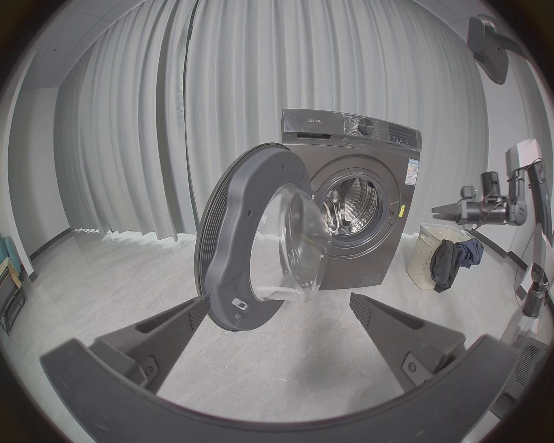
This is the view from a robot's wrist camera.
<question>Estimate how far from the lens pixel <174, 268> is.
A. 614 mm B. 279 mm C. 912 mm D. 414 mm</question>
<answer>C</answer>
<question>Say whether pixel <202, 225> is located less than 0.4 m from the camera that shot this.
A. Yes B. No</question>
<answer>A</answer>
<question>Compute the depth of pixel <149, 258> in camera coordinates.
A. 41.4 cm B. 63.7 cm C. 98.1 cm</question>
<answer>C</answer>
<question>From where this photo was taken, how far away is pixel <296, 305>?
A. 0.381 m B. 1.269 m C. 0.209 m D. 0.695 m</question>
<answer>D</answer>
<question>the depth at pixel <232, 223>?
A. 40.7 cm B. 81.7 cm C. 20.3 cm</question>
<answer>C</answer>
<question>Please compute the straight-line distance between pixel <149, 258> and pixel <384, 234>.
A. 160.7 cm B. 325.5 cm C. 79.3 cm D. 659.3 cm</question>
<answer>A</answer>
